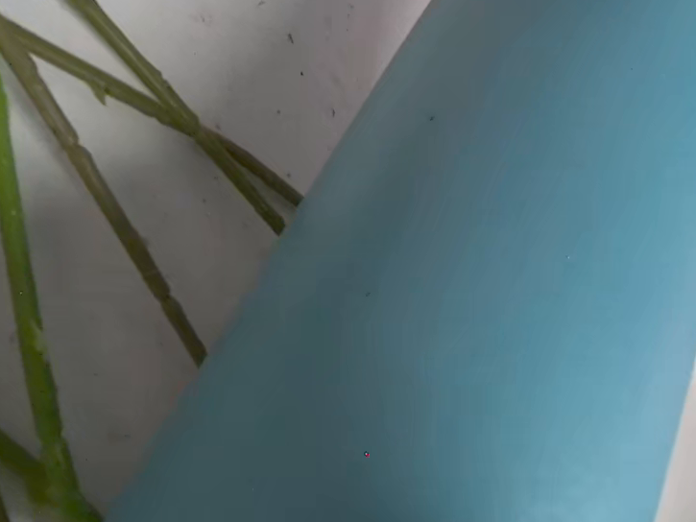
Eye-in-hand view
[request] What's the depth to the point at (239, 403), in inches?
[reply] It's about 4.0 inches away.
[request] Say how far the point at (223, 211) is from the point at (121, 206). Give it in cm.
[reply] approx 2.9 centimetres
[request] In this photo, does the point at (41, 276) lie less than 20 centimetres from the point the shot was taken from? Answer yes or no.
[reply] Yes.
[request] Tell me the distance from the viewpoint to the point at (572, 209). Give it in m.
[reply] Its depth is about 0.109 metres.
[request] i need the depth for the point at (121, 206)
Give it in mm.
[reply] Maybe 156 millimetres.
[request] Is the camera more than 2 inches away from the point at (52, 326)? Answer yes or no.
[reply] Yes.
